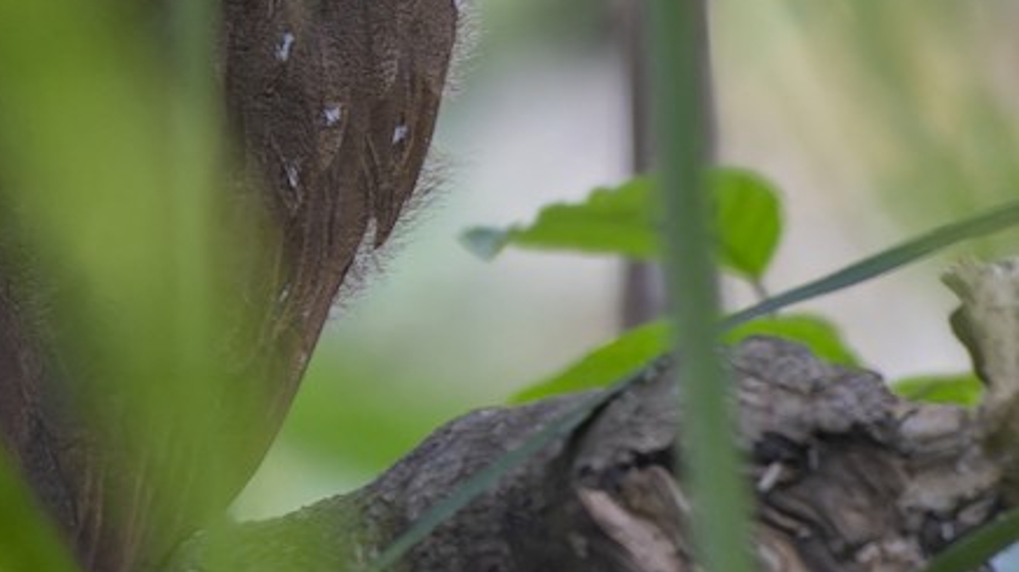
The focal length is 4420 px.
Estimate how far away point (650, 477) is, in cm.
75.8
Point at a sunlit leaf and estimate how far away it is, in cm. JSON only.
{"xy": [660, 342], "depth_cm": 77.7}
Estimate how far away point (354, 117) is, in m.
0.983
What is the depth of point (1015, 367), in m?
0.717
